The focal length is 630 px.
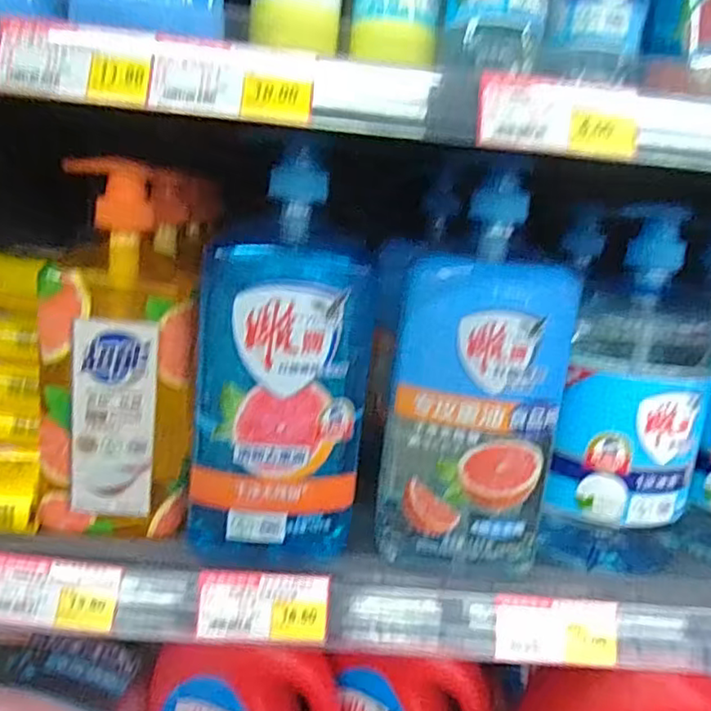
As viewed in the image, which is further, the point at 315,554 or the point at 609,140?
the point at 315,554

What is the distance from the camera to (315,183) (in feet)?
1.245

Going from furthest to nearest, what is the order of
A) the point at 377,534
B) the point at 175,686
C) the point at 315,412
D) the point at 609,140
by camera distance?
1. the point at 175,686
2. the point at 377,534
3. the point at 315,412
4. the point at 609,140

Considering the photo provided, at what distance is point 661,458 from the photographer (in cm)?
41.0

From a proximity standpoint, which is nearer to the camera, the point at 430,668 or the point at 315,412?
the point at 315,412

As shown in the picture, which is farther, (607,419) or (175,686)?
(175,686)

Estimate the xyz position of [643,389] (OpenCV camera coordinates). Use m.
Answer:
(0.184, 0.022, 0.401)

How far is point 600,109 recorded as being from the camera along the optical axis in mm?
316

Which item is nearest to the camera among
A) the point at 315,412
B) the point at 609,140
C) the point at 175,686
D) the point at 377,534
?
the point at 609,140

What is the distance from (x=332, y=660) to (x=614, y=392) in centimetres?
34.8

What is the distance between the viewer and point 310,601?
0.389 meters

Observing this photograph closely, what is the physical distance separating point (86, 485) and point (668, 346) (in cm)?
39.1

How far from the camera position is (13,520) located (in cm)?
39.7

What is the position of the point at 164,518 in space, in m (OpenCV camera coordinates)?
(-0.125, 0.107, 0.412)

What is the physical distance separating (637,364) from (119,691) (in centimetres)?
51.9

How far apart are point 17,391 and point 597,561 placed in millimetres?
429

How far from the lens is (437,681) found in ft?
1.831

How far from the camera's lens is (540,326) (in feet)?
1.198

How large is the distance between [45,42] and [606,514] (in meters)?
0.425

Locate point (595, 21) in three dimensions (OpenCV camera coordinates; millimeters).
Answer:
(146, -203, 382)

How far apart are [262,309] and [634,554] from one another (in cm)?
31.7

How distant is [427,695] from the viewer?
1.830 feet

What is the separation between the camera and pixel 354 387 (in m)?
0.382
